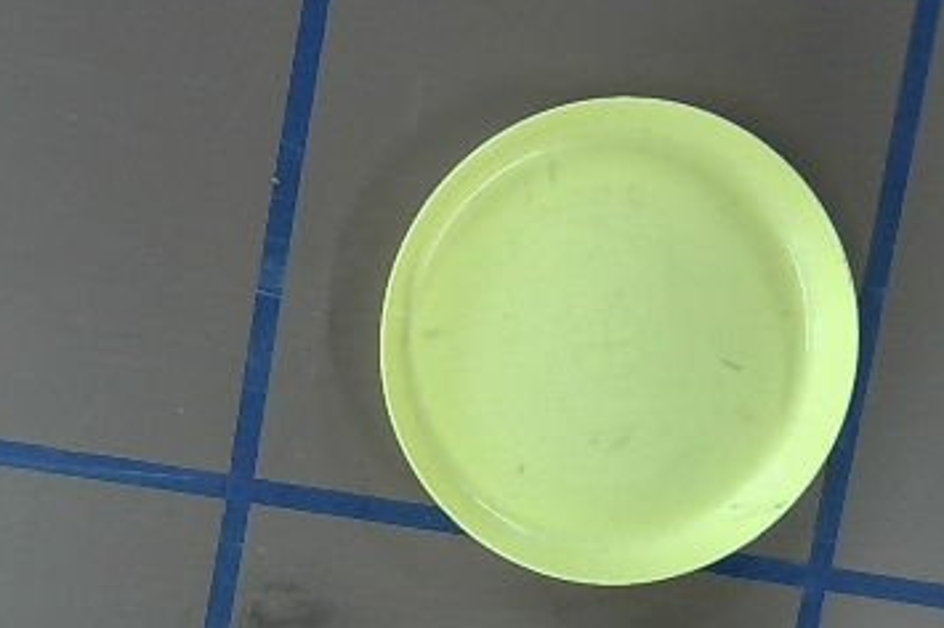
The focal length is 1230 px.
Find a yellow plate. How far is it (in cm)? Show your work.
Location: (623, 336)
Opposite edges: (446, 513), (790, 169)
Apparent span = √((790 − 446)² + (513 − 169)²) = 486 px
Physical span ≈ 18.4 cm
Distance = focal length × physical span ÷ apparent span = 1230 × 18.4 ÷ 486 = 46.6 cm
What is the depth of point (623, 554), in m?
0.48
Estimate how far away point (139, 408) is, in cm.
47.6
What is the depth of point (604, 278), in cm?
47.7
